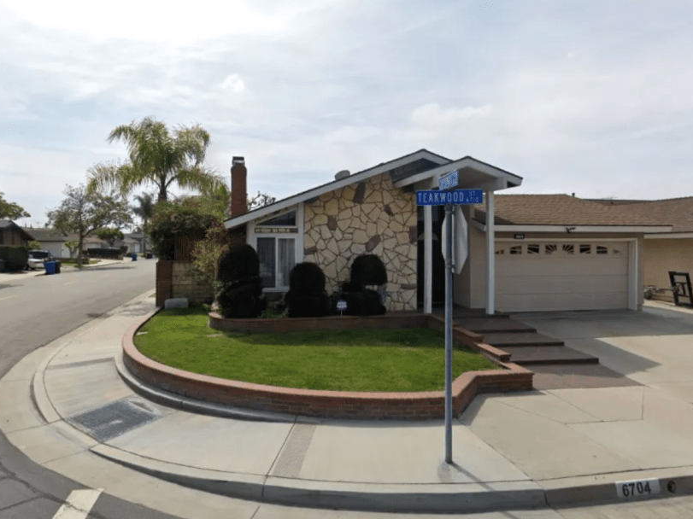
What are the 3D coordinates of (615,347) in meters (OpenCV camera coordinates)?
(5.46, 1.80, 9.90)

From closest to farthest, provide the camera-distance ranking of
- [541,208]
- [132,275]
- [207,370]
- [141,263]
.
[207,370], [541,208], [132,275], [141,263]

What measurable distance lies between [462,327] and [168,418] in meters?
6.40

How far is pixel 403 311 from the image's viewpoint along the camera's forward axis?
12287mm

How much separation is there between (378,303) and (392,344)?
222cm

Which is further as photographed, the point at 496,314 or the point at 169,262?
the point at 169,262

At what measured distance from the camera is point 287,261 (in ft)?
41.0

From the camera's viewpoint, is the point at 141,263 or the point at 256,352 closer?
the point at 256,352

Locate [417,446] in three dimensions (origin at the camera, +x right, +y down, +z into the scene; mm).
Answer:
(769, 2031, 5326)

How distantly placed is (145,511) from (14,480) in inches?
64.5

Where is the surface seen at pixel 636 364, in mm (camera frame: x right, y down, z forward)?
(5210, 1883, 8769)

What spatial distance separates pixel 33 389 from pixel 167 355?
2.04 meters

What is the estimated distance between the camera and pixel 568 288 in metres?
14.2

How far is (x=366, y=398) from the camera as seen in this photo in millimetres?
6075

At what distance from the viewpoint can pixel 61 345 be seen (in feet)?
36.8

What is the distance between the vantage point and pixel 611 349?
384 inches

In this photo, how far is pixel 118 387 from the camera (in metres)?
7.78

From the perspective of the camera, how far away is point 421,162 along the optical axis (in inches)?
488

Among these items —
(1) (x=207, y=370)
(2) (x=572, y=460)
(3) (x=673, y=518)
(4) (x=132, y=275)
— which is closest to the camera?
(3) (x=673, y=518)

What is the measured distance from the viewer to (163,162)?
19752mm

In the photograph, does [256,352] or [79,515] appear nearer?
[79,515]

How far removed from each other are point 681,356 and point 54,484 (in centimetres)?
1025

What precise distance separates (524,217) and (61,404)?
11712mm
